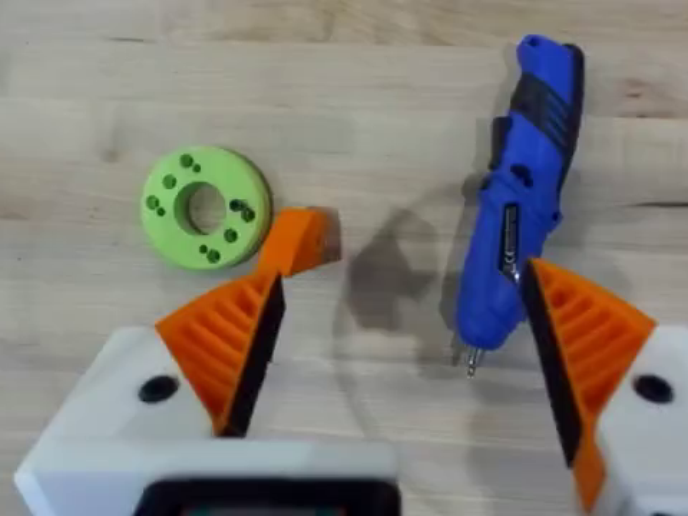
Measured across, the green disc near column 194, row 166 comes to 0.091 meters.
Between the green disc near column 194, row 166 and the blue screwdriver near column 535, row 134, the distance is 0.231 meters.
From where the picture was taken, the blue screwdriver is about 0.328 meters away.
